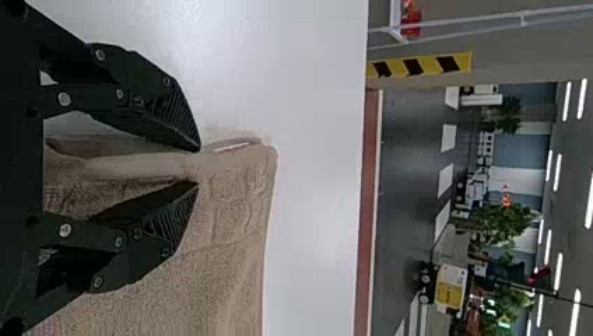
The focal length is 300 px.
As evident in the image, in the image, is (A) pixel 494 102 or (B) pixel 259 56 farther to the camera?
(A) pixel 494 102

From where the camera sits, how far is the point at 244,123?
240 millimetres

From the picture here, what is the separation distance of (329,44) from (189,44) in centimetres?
18.3

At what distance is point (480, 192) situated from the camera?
828.0cm

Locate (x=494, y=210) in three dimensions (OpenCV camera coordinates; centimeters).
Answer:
(529.7, 117.8, 804.7)

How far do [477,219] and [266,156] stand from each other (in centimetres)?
909.0

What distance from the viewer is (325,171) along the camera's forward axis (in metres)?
0.356

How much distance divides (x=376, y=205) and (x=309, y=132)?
2909 millimetres

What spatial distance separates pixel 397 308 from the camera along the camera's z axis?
4.124 metres

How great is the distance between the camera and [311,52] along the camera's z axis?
1.001 ft

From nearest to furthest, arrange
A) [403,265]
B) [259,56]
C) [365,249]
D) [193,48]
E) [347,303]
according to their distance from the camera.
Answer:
[193,48]
[259,56]
[347,303]
[365,249]
[403,265]

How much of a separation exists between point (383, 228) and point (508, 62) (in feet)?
7.078

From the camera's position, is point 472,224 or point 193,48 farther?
point 472,224

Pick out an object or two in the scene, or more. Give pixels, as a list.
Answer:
- towel (224, 231)

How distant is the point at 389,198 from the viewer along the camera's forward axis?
11.239 ft

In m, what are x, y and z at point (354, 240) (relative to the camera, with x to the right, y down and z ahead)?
(0.087, 0.110, 0.455)

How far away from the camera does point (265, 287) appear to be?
28.2 cm

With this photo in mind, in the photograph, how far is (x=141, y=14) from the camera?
0.168 m
